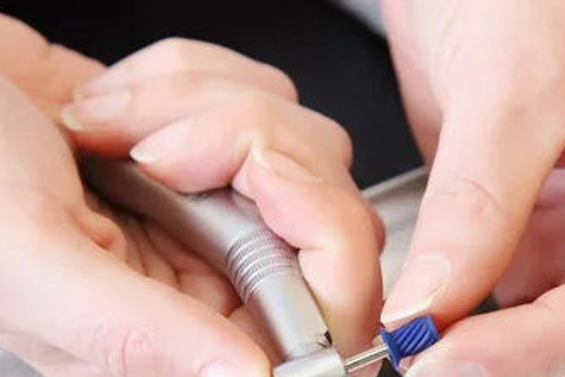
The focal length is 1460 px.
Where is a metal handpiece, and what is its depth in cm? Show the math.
Location: (256, 281)
Opposite edges: (87, 156), (394, 366)
Size in pixels = √((394 - 87)² + (366 - 156)²) = 372 px
Real size ≈ 7.0 cm
Depth = focal length · real size / size in pixels = 1460 · 7.0 / 372 = 27.5 cm
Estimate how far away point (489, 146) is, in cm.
27.3
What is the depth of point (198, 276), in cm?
30.2
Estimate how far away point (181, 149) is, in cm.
29.1
